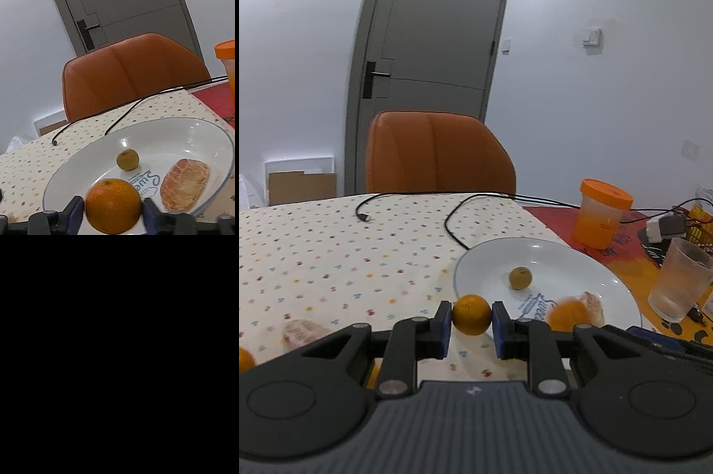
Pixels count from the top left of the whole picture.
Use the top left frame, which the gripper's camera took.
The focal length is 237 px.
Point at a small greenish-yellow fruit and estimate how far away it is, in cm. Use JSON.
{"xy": [127, 159], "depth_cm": 29.1}
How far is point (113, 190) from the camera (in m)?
0.133
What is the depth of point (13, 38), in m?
1.559
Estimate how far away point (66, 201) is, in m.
0.258
